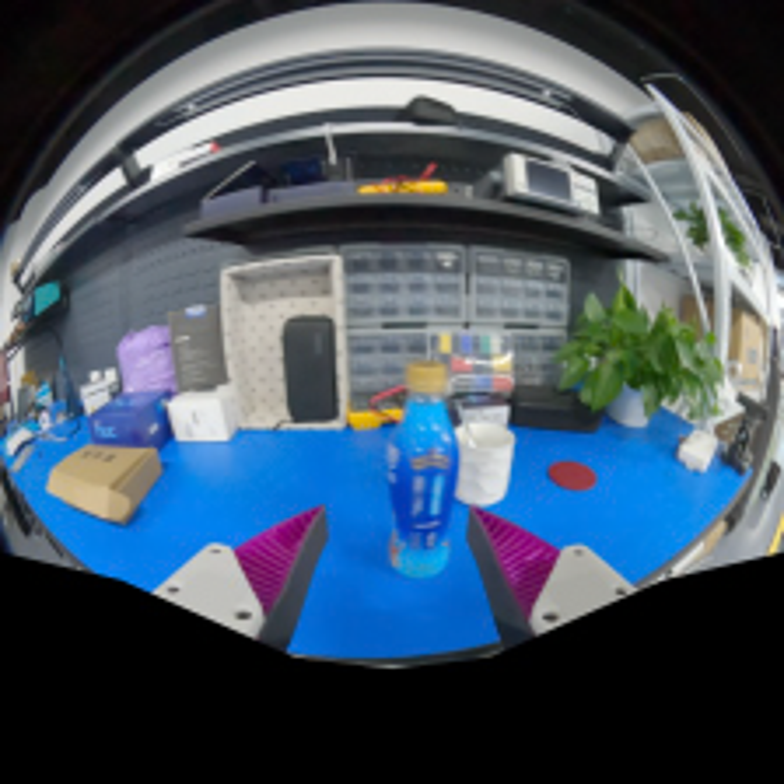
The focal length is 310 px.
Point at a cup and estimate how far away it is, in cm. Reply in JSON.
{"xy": [488, 460], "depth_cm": 35.4}
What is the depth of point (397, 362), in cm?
69.4
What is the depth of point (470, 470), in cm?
36.5
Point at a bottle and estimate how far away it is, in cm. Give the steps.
Pixel: (421, 481)
Edge pixels: (390, 469), (456, 469)
Size in the image = 456 - 390 = 66 px
Actual size ≈ 5.4 cm
Depth = focal length · actual size / size in the image = 310 · 5.4 / 66 = 25.4 cm
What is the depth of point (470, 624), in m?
0.215
